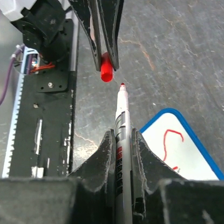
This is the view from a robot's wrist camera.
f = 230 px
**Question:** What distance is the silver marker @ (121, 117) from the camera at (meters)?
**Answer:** about 0.158 meters

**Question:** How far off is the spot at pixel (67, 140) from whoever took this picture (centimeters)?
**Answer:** about 45.9 centimeters

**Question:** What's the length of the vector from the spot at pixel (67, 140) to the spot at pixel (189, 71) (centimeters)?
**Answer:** about 28.1 centimeters

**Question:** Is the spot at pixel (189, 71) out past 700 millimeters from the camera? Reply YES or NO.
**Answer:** NO

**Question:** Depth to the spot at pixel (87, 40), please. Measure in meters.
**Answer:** about 0.549 meters

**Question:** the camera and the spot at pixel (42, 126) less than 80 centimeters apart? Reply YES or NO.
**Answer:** YES

